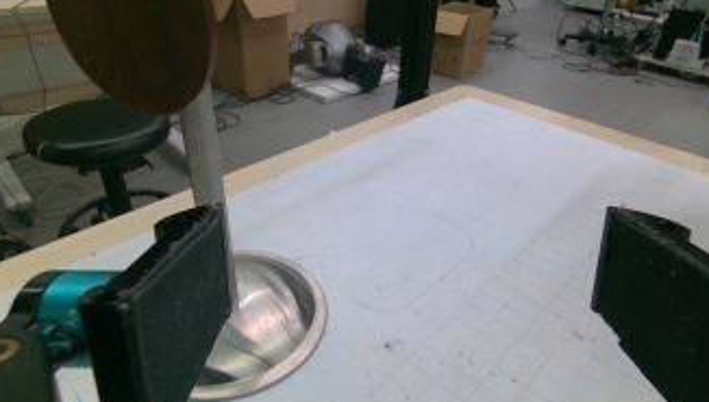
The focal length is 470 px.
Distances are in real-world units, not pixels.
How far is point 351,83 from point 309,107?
35.3cm

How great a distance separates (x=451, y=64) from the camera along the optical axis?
2.90 meters

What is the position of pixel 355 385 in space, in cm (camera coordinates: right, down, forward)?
(0.1, 12.2, 30.9)

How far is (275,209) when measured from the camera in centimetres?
48.5

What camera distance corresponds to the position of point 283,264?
406 millimetres

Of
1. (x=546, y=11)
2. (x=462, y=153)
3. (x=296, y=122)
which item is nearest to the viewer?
(x=462, y=153)

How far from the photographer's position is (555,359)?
0.33 meters

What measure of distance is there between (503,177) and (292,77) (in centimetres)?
226.9

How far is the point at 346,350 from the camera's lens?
1.094 ft

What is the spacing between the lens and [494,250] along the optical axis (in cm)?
43.8

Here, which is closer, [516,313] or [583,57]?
[516,313]

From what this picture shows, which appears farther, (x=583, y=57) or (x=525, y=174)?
(x=583, y=57)

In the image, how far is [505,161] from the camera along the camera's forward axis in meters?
0.60

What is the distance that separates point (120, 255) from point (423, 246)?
10.60 inches

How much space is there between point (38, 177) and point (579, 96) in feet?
9.02

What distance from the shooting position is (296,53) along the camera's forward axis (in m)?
2.69

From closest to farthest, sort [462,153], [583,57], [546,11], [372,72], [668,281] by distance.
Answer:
1. [668,281]
2. [462,153]
3. [372,72]
4. [583,57]
5. [546,11]

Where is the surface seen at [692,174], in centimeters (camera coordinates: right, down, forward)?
(43.0, -3.3, 58.6)

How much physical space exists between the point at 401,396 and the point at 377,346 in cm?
4.3

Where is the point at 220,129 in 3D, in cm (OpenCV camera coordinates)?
(-60.2, -32.3, 214.9)

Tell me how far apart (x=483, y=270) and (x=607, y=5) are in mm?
4515

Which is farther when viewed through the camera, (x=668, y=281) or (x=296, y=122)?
(x=296, y=122)

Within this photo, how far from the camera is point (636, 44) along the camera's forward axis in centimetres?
345.5
